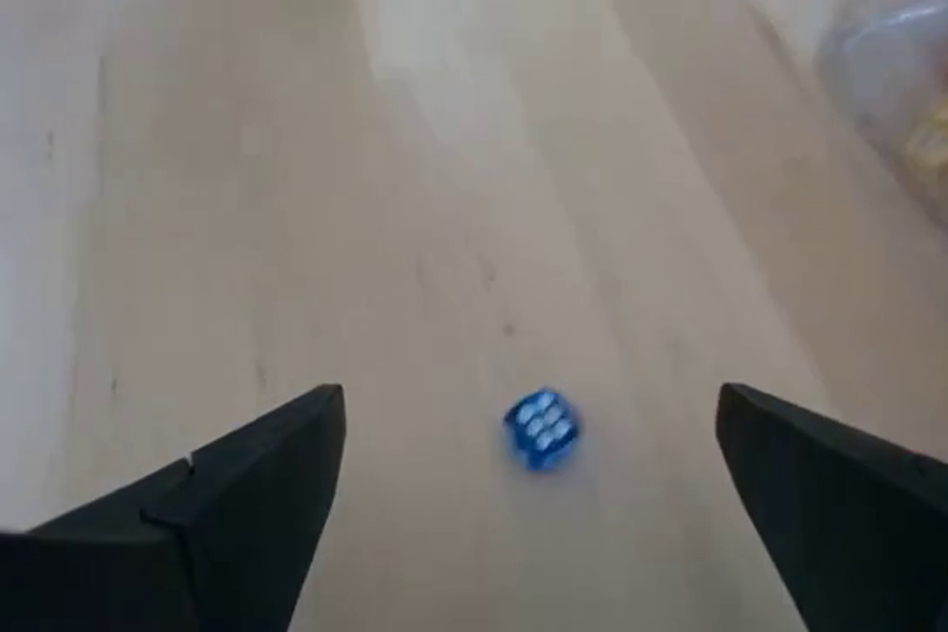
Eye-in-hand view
Input: From what the wrist cam shows, up or down to be dead-on the tiny blue die at (541, 420)?
Output: Down from the camera's view.
Input: Approach-axis distance from fingertips to the tiny blue die at (541, 420), please.
Output: Around 2.2 centimeters forward.
